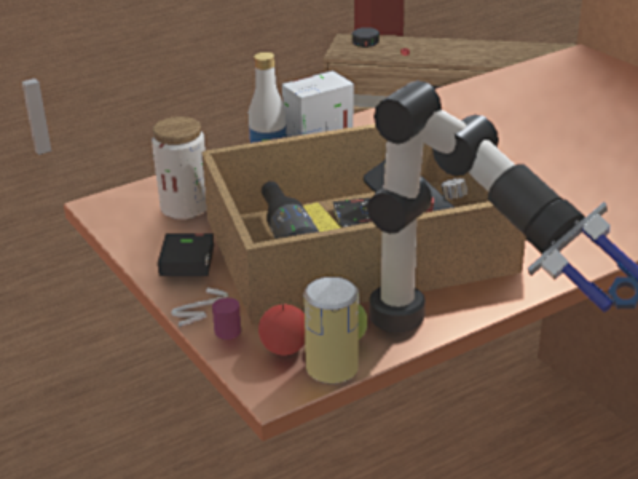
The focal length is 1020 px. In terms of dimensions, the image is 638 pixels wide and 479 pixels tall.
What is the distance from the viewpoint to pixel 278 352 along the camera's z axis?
1.31m

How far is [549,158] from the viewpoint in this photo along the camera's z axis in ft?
5.85

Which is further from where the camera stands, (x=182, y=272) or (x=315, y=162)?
(x=315, y=162)

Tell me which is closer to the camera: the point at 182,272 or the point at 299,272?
the point at 299,272

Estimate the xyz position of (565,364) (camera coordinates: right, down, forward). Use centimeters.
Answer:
(61.4, 31.3, 259.0)

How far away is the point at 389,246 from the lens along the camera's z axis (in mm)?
1319

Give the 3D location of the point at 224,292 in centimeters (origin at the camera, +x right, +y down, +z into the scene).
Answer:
(-13.5, 7.6, 144.7)

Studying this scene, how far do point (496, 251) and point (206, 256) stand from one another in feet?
1.36

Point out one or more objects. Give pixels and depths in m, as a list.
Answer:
- cylinder (227, 318): 1.346 m
- jar (179, 166): 1.582 m
- box (185, 254): 1.501 m
- can (332, 329): 1.233 m

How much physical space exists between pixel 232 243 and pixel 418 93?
0.37 meters

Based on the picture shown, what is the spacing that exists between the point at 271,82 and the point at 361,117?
36.7 centimetres

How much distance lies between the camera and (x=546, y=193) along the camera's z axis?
1.20m

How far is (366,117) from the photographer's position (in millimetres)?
1946

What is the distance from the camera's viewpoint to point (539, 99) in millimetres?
1991

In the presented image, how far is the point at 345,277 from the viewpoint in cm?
140.0

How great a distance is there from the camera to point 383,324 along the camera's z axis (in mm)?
1366

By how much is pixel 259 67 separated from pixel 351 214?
0.885 feet
